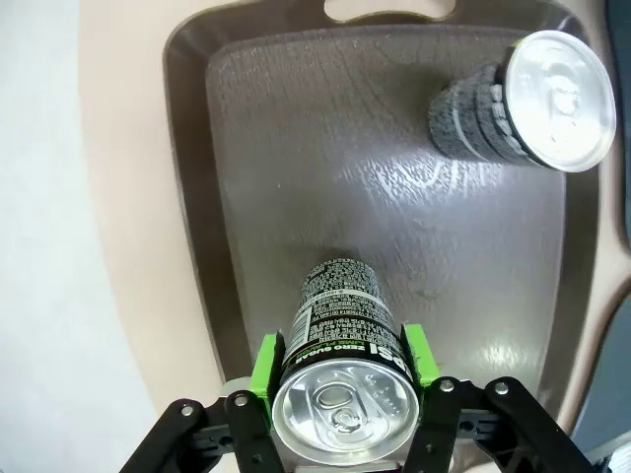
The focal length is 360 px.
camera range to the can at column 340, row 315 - 13.8 centimetres
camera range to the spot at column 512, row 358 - 25.7 centimetres
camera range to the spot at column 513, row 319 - 24.7 centimetres
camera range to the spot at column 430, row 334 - 25.2 centimetres
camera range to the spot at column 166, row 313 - 26.0 centimetres
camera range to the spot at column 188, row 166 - 20.8 centimetres
